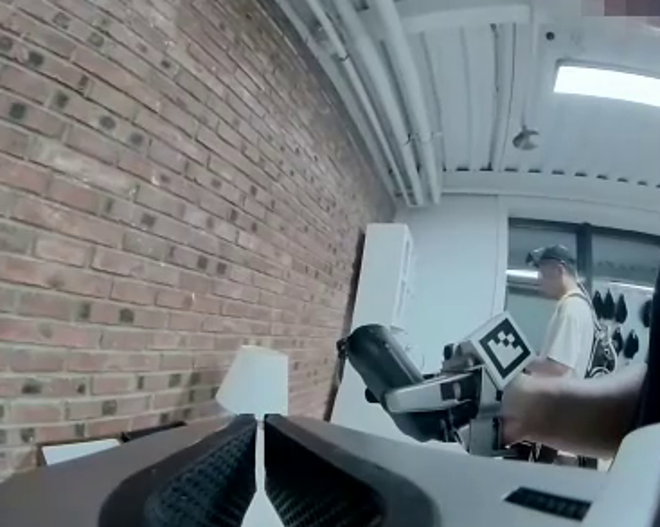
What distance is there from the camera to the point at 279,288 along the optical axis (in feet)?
3.645

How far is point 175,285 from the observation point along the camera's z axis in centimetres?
64.2

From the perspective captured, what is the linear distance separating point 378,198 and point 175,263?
6.810ft

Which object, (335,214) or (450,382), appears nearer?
(450,382)

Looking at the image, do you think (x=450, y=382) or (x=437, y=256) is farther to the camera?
(x=437, y=256)

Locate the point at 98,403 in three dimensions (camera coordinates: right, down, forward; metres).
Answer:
(-0.523, 0.335, 0.431)

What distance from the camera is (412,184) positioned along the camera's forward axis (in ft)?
8.270

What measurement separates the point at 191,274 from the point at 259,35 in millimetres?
996

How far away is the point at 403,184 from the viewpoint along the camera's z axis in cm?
260.3

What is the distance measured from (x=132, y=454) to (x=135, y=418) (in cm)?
73.0

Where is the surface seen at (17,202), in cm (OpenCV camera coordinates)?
(-55.5, -12.8, 28.0)

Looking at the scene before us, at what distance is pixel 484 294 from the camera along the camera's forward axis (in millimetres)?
2605

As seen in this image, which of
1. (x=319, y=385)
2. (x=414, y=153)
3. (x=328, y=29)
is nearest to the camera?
(x=328, y=29)

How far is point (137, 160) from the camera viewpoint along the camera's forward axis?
1.687ft

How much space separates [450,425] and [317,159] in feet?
4.239

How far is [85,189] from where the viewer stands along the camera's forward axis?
0.406 m

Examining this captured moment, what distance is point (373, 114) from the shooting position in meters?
1.716
